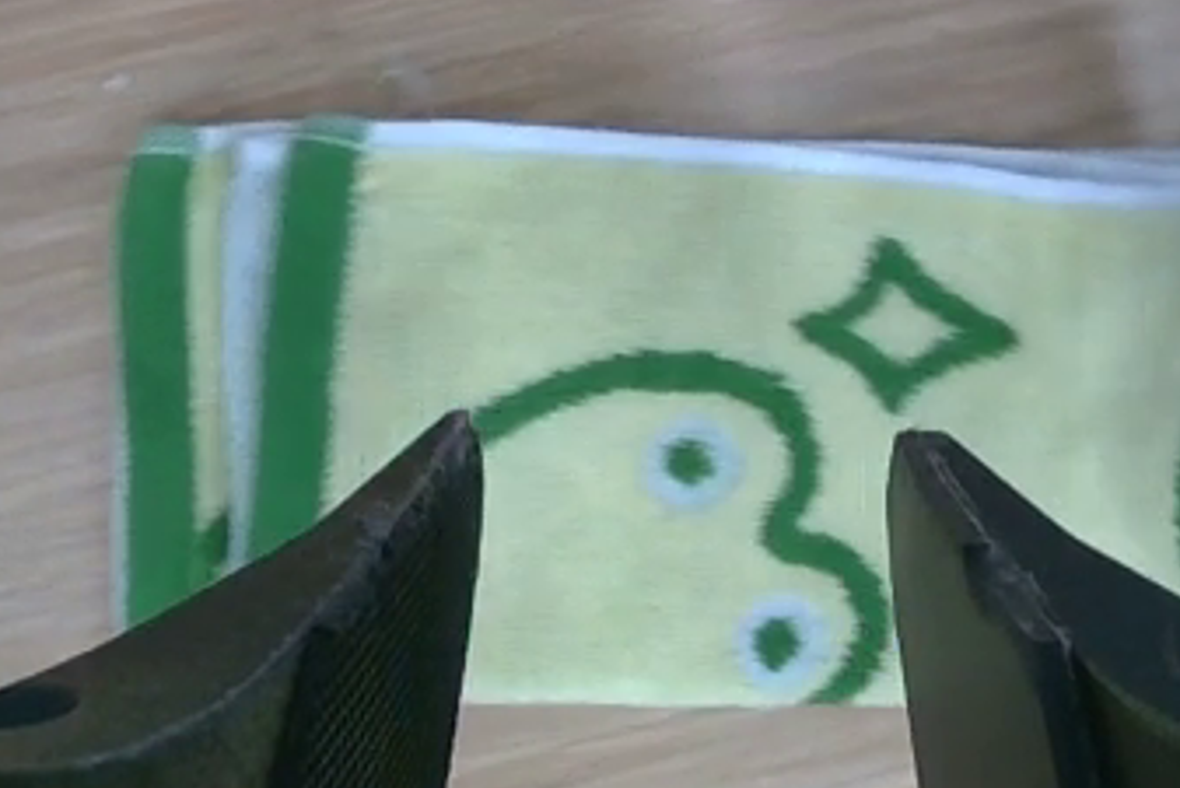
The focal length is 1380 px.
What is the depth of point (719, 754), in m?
0.318
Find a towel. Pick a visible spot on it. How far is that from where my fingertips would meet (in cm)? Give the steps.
Where the fingertips would meet: at (696, 463), depth ≈ 14.9 cm
Towel: at (691, 337), depth ≈ 28.9 cm
Ahead = object depth − fingertip depth = 28.9 − 14.9 = 14.0 cm
Right of the fingertips ≈ -0.4 cm
Down from the fingertips ≈ -0.9 cm
Straight-line distance = √(ahead² + right² + down²) = √(14.0² + (-0.4)² + (-0.9)²) = 14.0 cm
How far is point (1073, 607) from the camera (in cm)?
9.5
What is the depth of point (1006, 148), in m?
0.296
